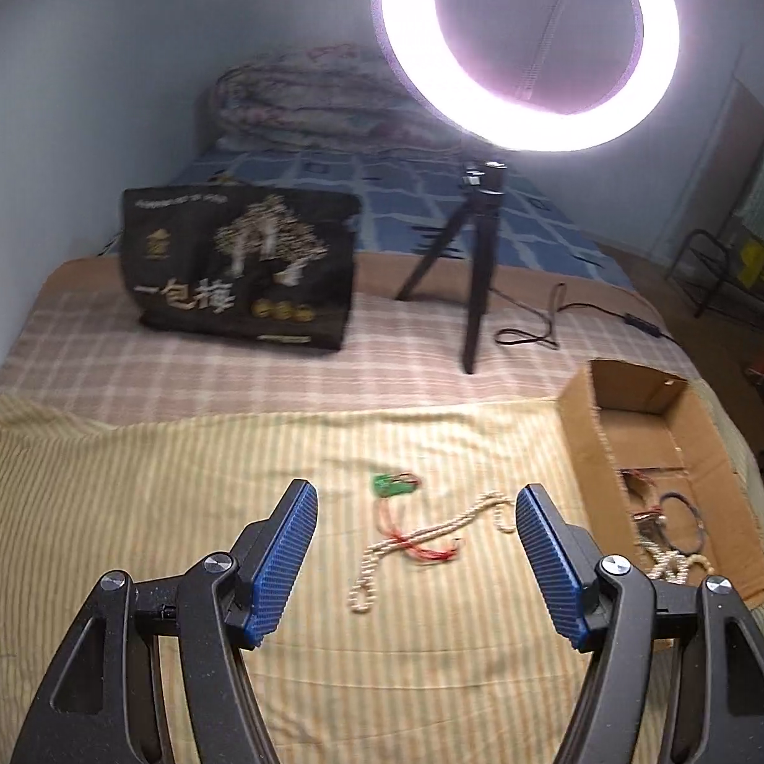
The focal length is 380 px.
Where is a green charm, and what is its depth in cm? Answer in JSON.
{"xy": [391, 485], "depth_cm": 27.3}
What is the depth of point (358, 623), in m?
0.203
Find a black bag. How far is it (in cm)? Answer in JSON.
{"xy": [239, 266], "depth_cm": 29.0}
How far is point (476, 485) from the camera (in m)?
0.287
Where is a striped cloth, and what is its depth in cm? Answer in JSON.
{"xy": [103, 495], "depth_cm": 20.4}
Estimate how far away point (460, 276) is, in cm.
49.4
